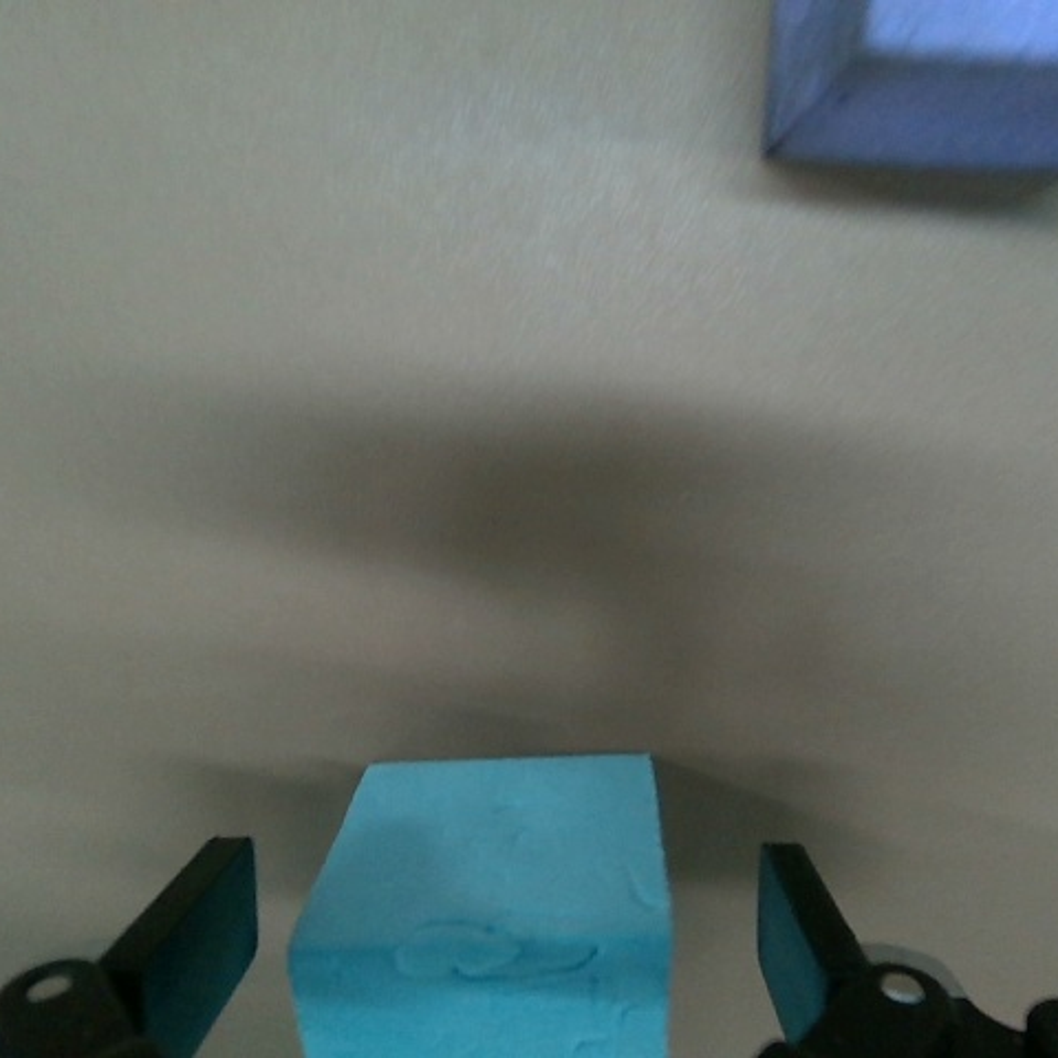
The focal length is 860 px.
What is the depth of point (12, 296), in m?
0.16
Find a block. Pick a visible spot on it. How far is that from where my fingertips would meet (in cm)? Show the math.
Where the fingertips would meet: pixel (510, 861), depth ~ 16.4 cm
Block: pixel (486, 920), depth ~ 13.5 cm
Ahead = object depth - fingertip depth = 13.5 - 16.4 = -2.9 cm
Right of the fingertips ~ -0.2 cm
Down from the fingertips ~ -0.2 cm
Straight-line distance = sqrt(ahead**2 + right**2 + down**2) = sqrt((-2.9)**2 + (-0.2)**2 + (-0.2)**2) = 2.9 cm
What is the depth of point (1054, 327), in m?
0.16
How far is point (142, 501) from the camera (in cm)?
17.2
